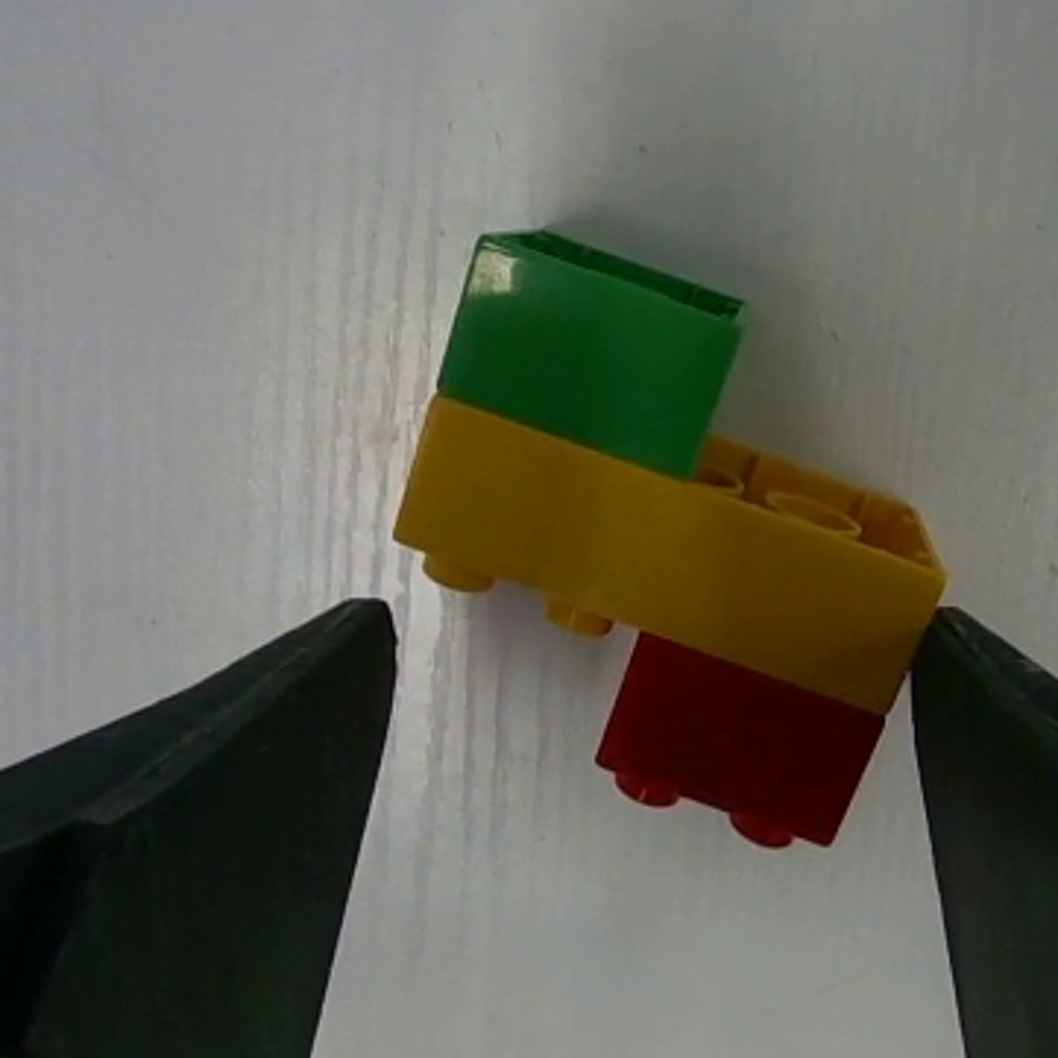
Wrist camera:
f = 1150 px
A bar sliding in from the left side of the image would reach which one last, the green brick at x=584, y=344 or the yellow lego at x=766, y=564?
The yellow lego.
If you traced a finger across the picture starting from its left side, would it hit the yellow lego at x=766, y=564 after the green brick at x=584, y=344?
Yes.
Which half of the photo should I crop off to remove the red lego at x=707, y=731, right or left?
Right.
